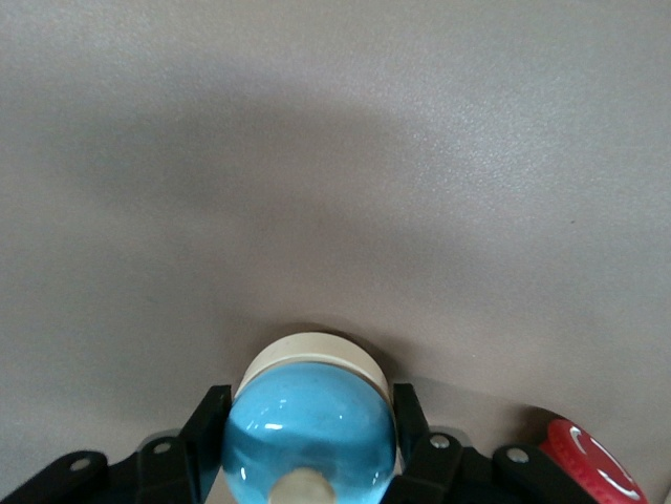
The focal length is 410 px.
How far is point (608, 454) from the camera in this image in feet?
0.500

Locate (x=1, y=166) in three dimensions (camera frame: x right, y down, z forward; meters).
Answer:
(-0.117, -0.030, 0.140)

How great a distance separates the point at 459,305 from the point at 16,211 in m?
0.164

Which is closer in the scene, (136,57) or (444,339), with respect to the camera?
(136,57)

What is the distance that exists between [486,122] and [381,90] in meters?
0.036

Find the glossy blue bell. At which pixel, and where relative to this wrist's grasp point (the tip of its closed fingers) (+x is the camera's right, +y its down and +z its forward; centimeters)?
(309, 425), offset (0.2, -0.8, -4.2)

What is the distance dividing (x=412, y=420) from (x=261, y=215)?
0.084 metres

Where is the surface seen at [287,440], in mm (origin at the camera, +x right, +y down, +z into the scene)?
(-15, 56, 121)

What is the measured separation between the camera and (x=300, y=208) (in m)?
0.142

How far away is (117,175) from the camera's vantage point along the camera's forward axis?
5.51 inches

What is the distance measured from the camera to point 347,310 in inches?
5.96

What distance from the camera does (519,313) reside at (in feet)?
0.494

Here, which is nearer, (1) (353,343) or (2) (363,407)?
(2) (363,407)

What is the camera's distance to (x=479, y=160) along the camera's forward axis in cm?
13.6

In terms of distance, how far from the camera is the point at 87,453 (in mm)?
107

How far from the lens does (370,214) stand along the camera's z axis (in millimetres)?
142

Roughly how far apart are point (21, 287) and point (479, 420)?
7.29 inches
